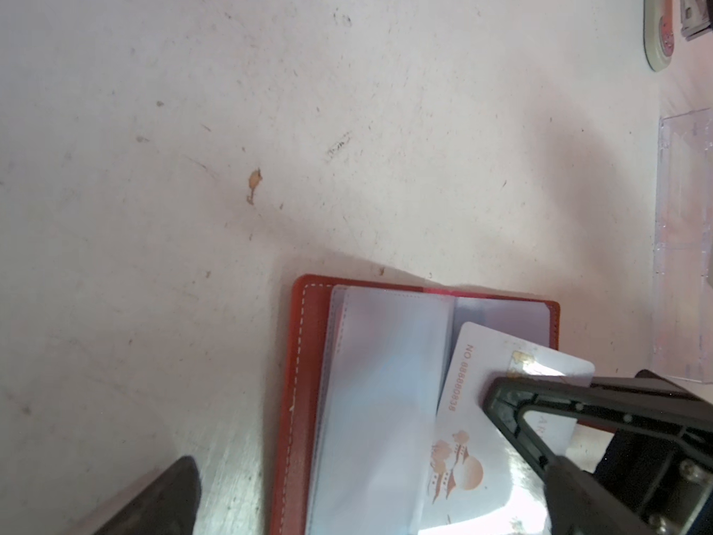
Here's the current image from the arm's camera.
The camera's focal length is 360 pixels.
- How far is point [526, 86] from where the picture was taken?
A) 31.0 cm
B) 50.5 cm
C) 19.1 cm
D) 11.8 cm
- C
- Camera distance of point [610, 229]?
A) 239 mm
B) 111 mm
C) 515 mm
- A
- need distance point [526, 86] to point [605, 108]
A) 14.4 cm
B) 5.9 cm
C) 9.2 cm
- C
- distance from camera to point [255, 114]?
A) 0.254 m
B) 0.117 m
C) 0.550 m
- B
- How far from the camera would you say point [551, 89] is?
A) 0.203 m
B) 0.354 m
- A
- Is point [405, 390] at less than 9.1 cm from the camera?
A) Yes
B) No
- B
